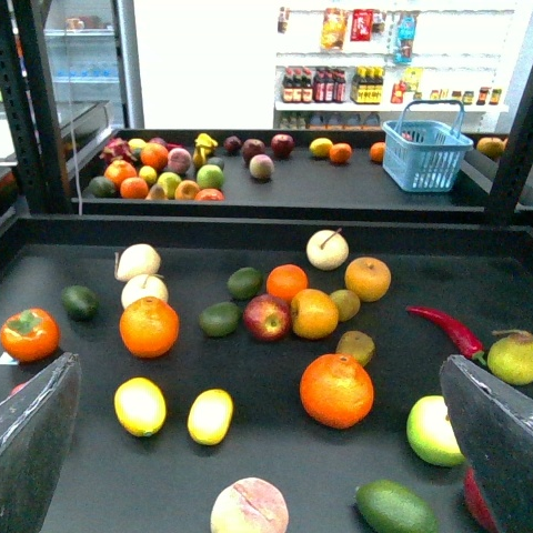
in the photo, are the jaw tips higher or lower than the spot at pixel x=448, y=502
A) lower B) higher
B)
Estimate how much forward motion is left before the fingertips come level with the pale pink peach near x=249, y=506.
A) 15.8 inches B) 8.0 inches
B)
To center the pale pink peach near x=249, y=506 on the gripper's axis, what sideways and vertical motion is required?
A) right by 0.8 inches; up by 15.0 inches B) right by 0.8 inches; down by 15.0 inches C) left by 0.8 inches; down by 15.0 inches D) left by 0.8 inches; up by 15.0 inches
B)
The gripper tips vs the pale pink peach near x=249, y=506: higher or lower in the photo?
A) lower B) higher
B)
